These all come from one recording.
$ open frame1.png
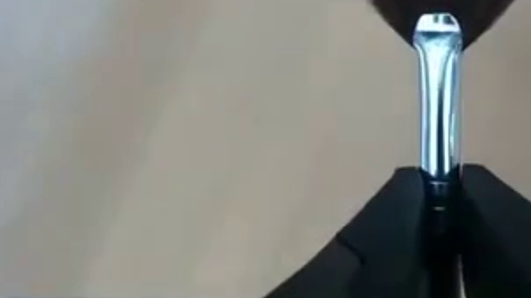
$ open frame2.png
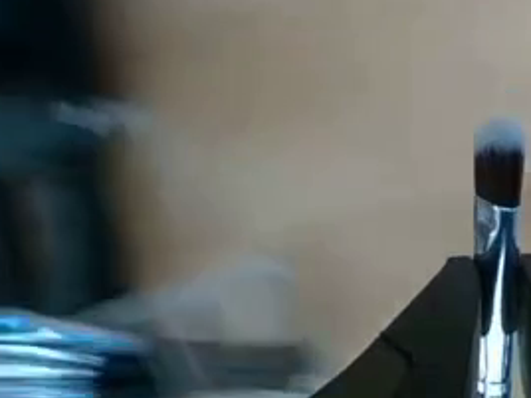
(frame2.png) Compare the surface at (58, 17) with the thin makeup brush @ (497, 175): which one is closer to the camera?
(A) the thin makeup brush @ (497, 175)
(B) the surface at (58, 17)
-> (A)
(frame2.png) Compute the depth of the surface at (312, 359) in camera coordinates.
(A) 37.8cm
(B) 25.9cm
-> (B)
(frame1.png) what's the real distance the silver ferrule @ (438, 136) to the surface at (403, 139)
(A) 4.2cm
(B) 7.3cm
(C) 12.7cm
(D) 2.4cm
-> (B)
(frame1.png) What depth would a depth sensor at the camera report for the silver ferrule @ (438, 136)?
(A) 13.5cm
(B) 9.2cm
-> (B)
